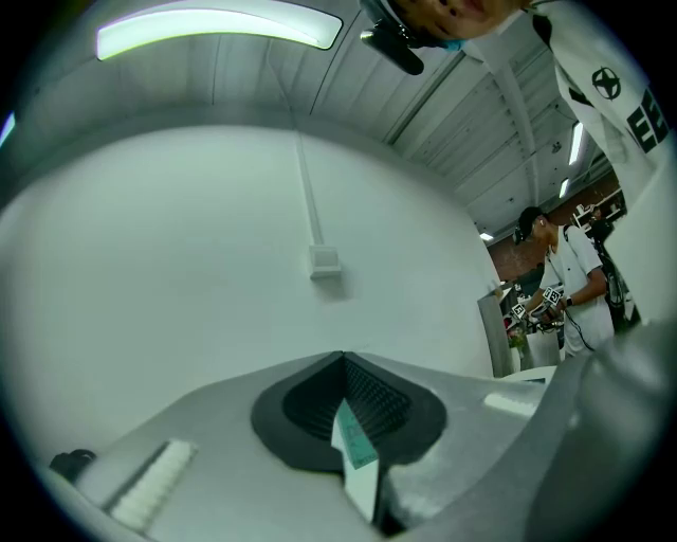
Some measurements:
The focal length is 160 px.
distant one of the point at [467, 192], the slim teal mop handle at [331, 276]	can't see any slim teal mop handle
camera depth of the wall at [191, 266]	31.7 cm
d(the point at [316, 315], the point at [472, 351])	88.2 cm
